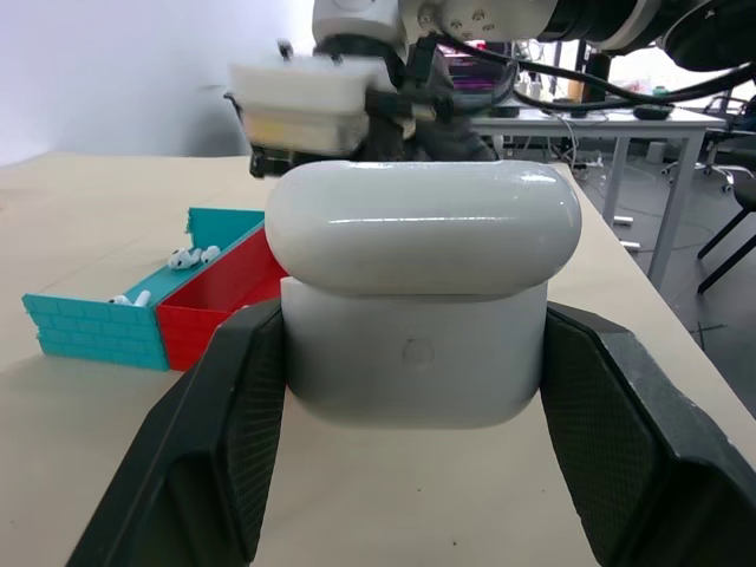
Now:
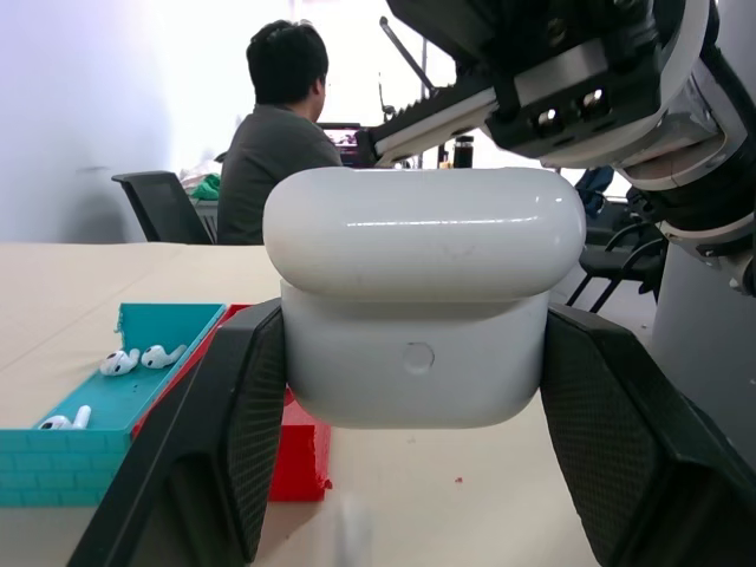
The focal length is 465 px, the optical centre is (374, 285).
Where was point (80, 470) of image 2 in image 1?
[110, 337]
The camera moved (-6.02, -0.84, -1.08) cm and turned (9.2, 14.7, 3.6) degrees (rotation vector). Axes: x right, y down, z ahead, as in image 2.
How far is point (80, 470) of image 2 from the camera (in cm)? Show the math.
In image 1: (110, 337)
Lens distortion: small
Corrected for the turn = (110, 337) rotated by (-9.2, -14.7, -3.6) degrees = (-88, 461)
Parallax in x = -88 - 80 = -168 px
Pixels from centre = -88 - 374 = -462 px
Depth = (focal length · move right - pixels from centre · move ahead) / parallax = (465 · (-6.02) - (-462) · (-1.08)) / (-168) = (-2799.3 - 498.96) / (-168) = -3298.26 / (-168) = 19.6 cm
